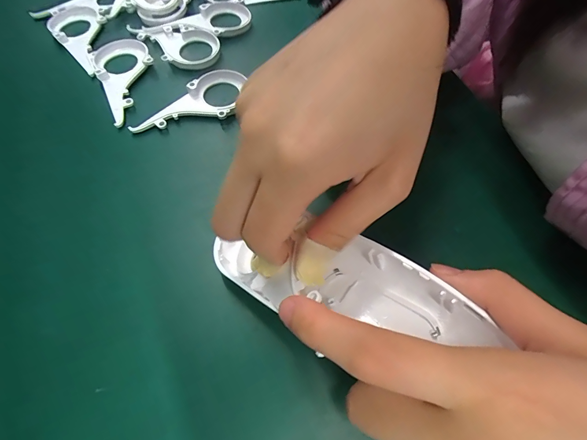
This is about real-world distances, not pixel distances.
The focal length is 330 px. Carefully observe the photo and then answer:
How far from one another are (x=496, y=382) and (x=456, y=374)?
10 millimetres

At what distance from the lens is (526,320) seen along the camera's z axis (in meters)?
0.123

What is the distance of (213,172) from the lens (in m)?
0.301

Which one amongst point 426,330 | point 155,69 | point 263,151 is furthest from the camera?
point 155,69

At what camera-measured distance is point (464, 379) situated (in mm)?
98

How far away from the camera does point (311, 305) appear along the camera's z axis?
0.126 m

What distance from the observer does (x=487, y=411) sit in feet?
0.309

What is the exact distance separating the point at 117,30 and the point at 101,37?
1.8cm

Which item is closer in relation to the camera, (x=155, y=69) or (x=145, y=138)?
(x=145, y=138)

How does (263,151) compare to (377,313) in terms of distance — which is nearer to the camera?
(263,151)

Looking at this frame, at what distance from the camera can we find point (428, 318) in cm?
15.2

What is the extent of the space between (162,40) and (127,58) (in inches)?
1.50

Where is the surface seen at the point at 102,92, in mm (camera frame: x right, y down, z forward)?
(-161, -108, 281)

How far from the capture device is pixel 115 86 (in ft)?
0.936

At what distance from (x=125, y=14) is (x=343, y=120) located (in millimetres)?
312

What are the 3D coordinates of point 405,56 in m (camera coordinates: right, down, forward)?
(0.045, -0.065, 0.132)

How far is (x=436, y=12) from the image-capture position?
13.6 centimetres

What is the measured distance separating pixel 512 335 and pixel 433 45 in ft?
0.389

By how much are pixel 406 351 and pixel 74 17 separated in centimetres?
41.1

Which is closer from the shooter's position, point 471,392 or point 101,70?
point 471,392

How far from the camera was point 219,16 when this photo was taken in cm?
31.4

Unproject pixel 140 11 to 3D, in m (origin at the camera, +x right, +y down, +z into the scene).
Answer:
(-0.143, -0.195, 0.312)

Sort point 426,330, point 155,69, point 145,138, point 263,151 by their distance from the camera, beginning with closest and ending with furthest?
point 263,151 < point 426,330 < point 145,138 < point 155,69
